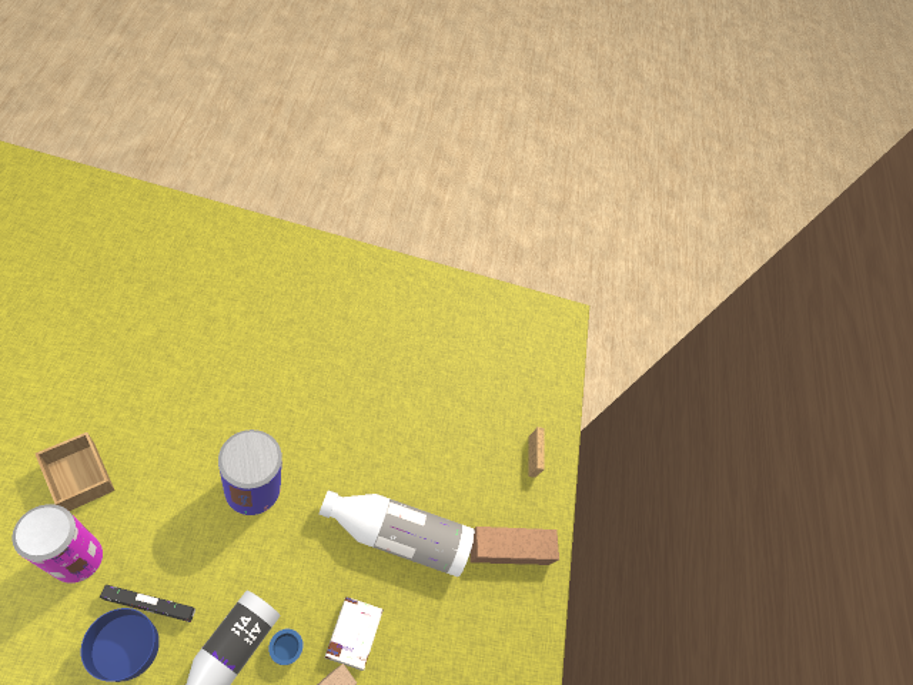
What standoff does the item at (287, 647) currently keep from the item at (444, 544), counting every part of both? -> about 11.7 cm
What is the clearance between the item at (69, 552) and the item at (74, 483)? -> about 2.8 cm
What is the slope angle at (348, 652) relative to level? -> about 0 deg
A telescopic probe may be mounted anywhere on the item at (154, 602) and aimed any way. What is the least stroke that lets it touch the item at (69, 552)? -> about 2.3 cm
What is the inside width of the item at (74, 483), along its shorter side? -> about 5.0 cm
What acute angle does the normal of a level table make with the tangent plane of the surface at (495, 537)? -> about 90 deg
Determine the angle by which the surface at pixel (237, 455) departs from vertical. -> about 90 deg
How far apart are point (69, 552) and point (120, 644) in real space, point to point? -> about 13.7 cm
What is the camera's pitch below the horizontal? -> about 59 deg
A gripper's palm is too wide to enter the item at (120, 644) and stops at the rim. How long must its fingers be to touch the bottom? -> about 4.0 cm
